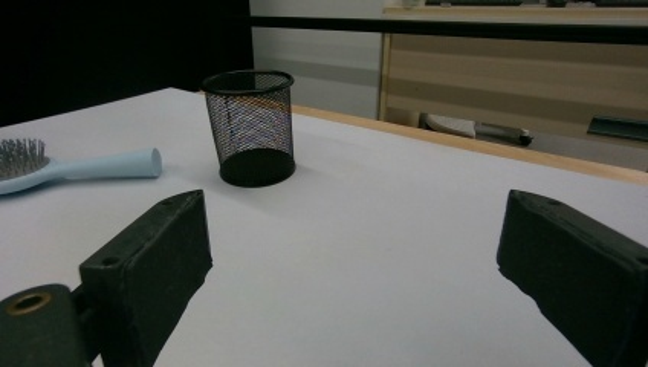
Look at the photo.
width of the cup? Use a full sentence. From the image, the width of the cup is estimated at 7.8 cm.
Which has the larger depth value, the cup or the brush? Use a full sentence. Between the cup and the brush, the object deeper in the scene is the brush.
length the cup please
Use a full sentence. A ruler laid along the cup would read about 12.4 cm.
